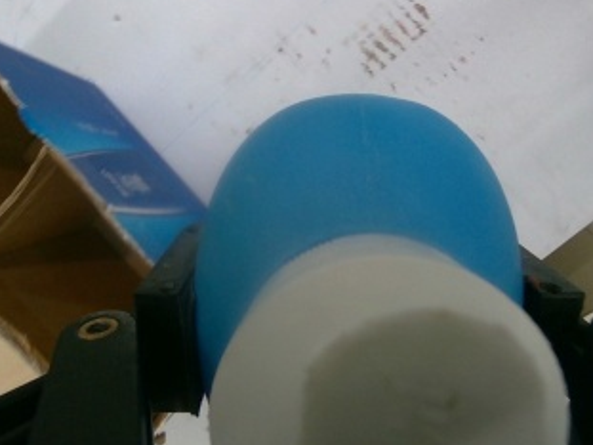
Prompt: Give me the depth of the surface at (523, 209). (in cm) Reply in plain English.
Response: Roughly 36.8 centimetres.

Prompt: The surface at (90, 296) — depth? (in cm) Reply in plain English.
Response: The surface at (90, 296) sits about 31.5 centimetres away.

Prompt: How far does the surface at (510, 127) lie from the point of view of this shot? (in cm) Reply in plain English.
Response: Maybe 35.9 centimetres.

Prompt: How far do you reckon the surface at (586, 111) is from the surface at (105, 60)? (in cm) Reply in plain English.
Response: It comes to 42.8 centimetres.

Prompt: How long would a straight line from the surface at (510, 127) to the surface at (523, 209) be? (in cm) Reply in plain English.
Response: They're about 7.4 centimetres apart.

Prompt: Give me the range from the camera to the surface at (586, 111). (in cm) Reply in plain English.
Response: Looks like 35.4 centimetres.

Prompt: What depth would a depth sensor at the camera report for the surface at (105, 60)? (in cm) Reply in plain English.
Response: About 37.4 centimetres from the camera.

